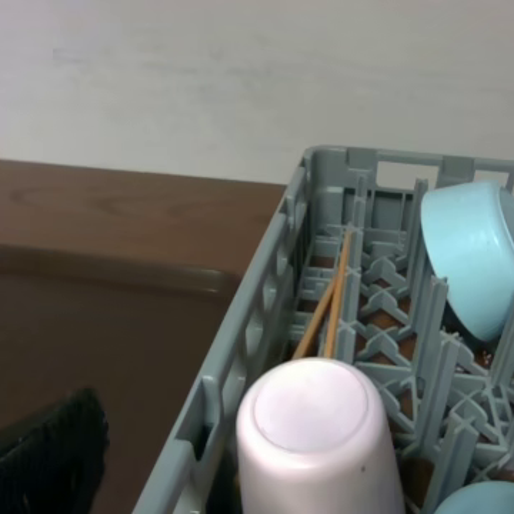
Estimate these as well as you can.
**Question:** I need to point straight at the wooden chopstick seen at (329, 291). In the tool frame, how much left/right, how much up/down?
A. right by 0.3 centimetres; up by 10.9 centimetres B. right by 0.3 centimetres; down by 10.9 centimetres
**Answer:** B. right by 0.3 centimetres; down by 10.9 centimetres

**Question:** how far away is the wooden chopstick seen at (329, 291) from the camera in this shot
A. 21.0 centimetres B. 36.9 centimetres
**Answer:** B. 36.9 centimetres

